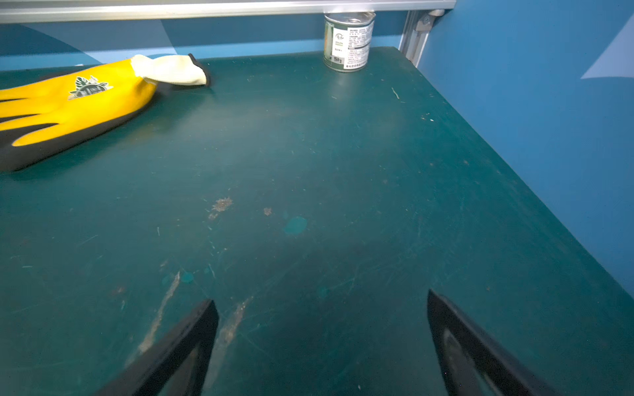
How far does the yellow glove at x=56, y=112 sit from the gripper fingertips in mm? 328 mm
